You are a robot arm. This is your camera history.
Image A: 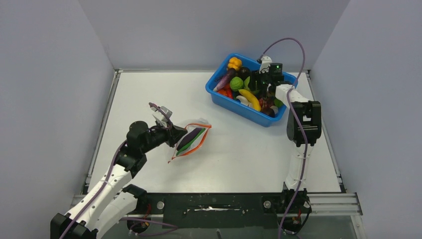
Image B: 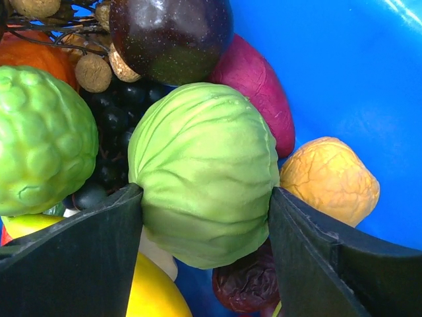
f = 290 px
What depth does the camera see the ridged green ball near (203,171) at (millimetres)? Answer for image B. 119
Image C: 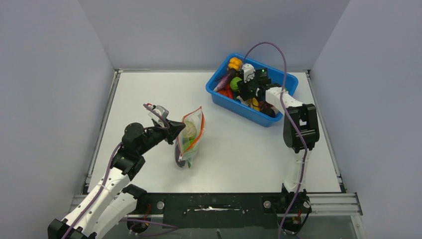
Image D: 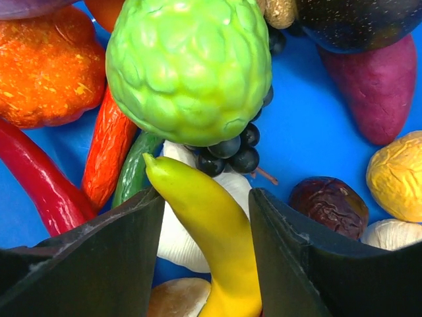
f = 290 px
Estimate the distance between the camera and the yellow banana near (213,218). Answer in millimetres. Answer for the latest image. 131
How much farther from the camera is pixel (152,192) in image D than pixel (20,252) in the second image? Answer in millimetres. 66
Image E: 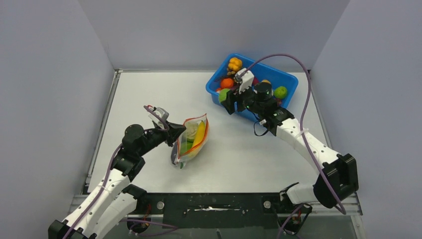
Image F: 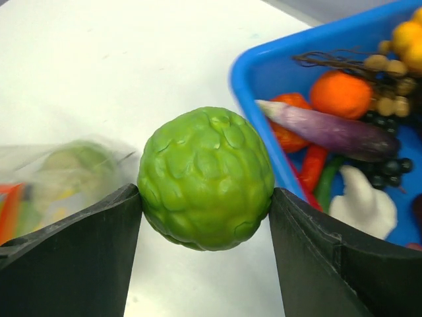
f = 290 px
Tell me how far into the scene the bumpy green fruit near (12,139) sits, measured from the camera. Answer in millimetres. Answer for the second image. 112
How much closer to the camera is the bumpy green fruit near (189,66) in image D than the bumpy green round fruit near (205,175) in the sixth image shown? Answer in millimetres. 22
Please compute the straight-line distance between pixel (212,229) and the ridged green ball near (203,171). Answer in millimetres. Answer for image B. 25
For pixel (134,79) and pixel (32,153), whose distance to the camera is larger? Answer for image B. pixel (134,79)
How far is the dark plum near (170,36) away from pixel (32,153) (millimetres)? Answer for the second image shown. 80
